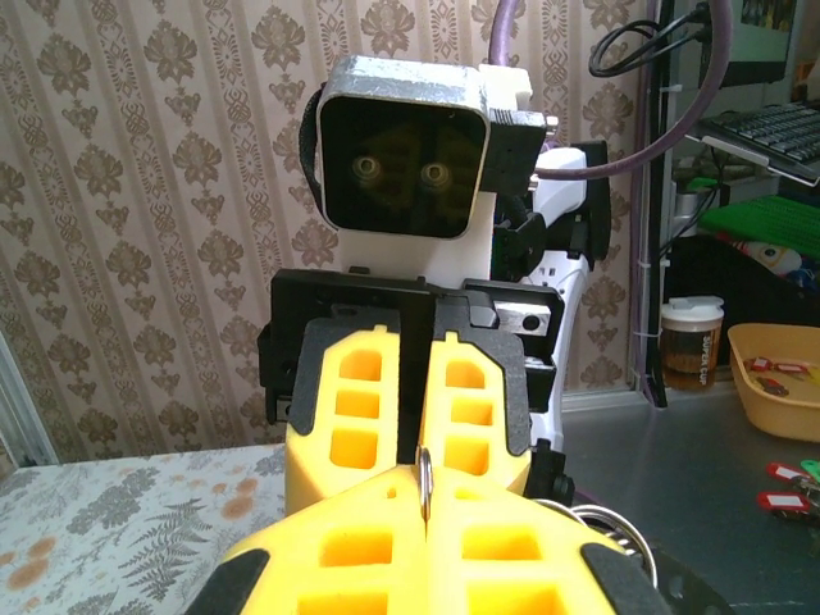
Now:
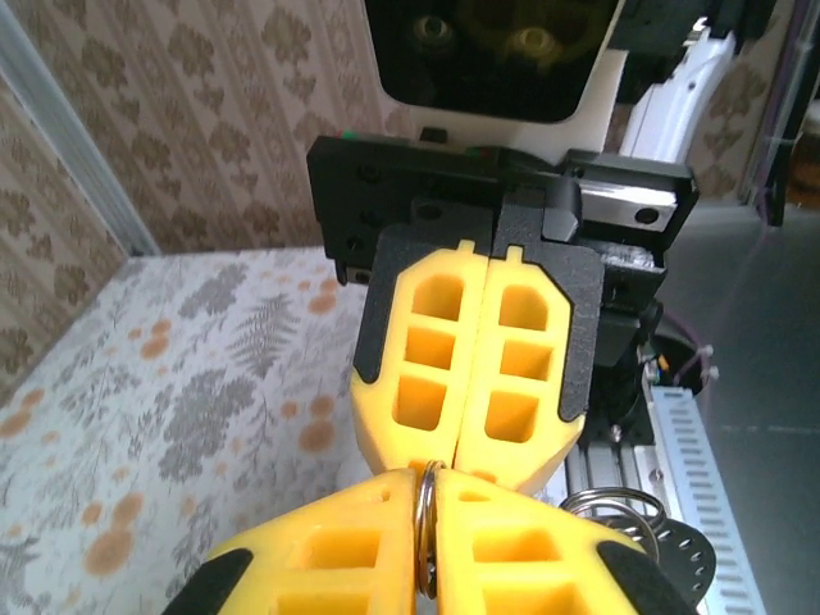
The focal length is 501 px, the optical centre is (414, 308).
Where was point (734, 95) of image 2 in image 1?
[604, 300]
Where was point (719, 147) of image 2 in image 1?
[601, 342]
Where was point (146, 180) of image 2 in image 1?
[58, 382]
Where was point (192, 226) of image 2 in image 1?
[101, 429]
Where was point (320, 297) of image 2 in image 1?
[236, 500]
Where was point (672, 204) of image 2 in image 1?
moved
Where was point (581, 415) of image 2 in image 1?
moved
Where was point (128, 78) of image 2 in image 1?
[61, 287]
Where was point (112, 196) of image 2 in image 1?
[14, 400]
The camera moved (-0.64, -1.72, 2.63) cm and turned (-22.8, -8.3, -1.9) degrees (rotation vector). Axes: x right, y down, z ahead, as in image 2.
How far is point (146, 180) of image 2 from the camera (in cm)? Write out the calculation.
In image 1: (58, 382)
Lens distortion: small
Without the rotation = (58, 382) rotated by (22.8, 8.3, 1.9) degrees = (152, 171)
Parallax in y = 171 - 180 = -9 px, too small to triangulate
Estimated depth ≈ 83.6 cm
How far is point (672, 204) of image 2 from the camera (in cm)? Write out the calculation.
In image 1: it moved, so can't triangulate
Estimated depth ≈ 12.8 cm
